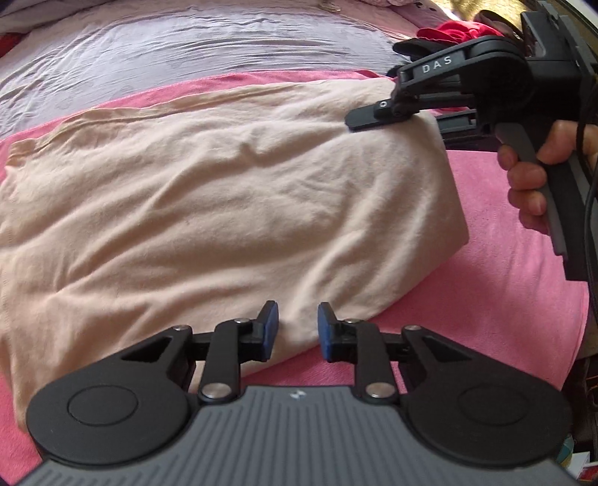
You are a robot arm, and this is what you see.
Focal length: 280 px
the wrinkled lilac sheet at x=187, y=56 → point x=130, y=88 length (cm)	10
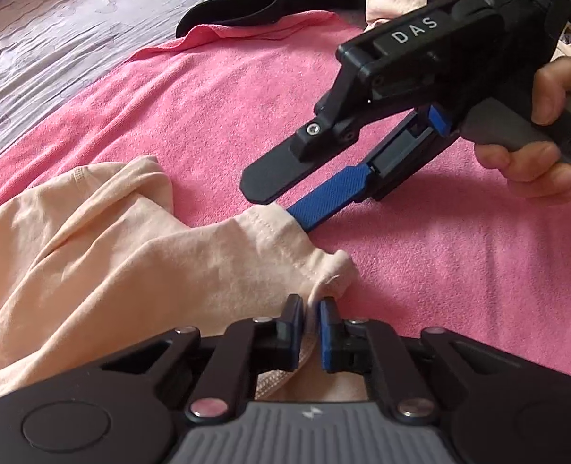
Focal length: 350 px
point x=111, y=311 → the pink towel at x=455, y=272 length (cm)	19
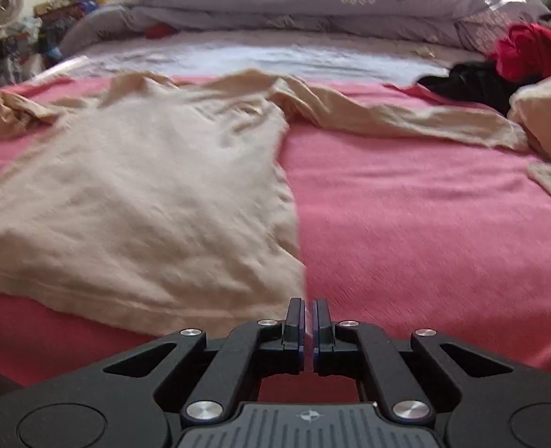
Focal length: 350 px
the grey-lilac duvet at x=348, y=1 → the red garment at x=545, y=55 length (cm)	73
